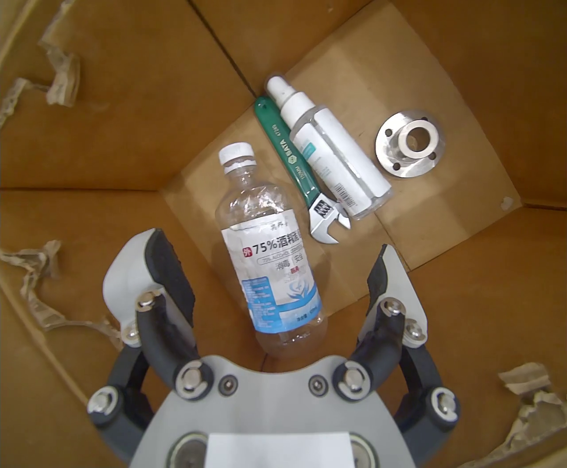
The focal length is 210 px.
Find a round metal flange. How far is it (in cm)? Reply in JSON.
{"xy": [409, 144], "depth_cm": 18.2}
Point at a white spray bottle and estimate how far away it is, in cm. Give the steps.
Location: (335, 155)
Edges: (273, 76), (376, 209)
Span in the image = √((376 − 273)² + (209 − 76)²) = 168 px
Real span ≈ 14.4 cm
Depth = focal length × real span / span in the image = 210 × 14.4 / 168 = 18.0 cm
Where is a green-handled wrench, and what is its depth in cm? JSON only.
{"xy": [289, 154], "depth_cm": 19.8}
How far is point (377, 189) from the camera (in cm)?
16.0
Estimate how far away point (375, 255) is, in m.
0.208
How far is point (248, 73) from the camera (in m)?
0.160
